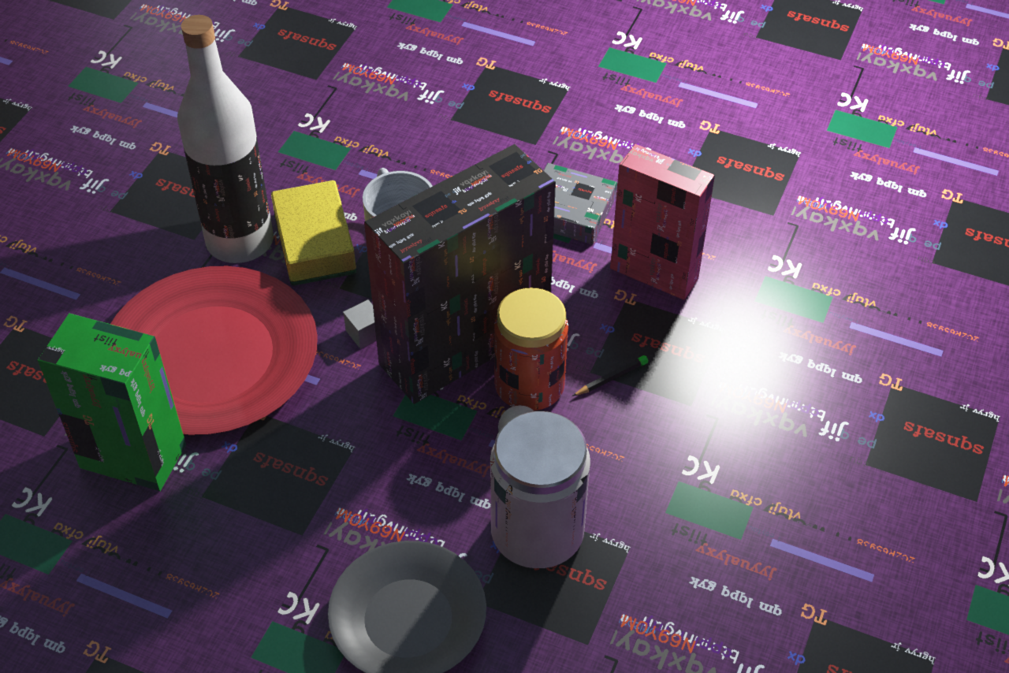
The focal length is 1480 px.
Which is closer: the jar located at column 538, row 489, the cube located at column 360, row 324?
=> the jar
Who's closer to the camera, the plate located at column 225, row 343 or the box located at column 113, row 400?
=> the box
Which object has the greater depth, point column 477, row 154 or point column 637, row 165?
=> point column 477, row 154
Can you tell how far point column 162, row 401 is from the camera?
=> approx. 1.40 metres
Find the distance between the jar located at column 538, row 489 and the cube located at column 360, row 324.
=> approx. 0.34 metres
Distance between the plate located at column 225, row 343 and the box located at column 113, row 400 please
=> approx. 0.23 metres
